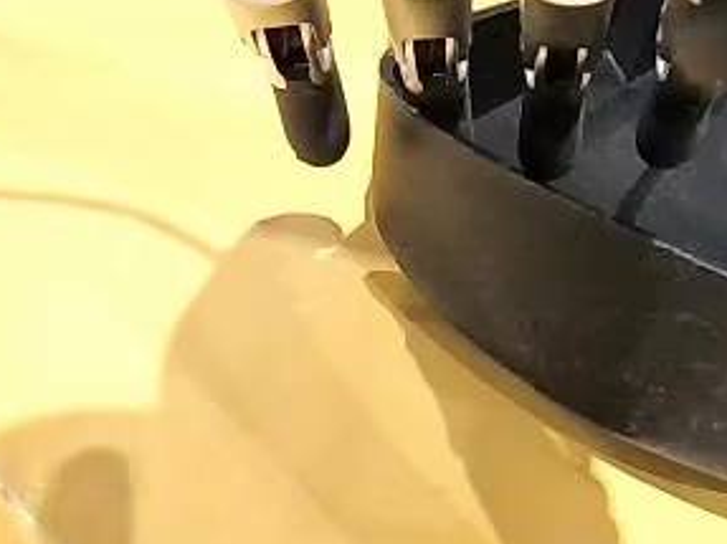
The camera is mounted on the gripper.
Q: need distance the housing at pixel (657, 335) to point (682, 476)
In cm, please.
A: 3.4
Q: Could you tell me how far apart point (307, 340) and point (480, 532) really are, in cm?
A: 5.0
Q: What depth would a depth sensor at the camera report for point (307, 340), in cm?
A: 15.0
Q: What is the distance between the camera and the housing at pixel (657, 335), in cm?
A: 12.6
Q: Please verify whether the lens is less than 5.6 centimeters from point (563, 522).
A: no
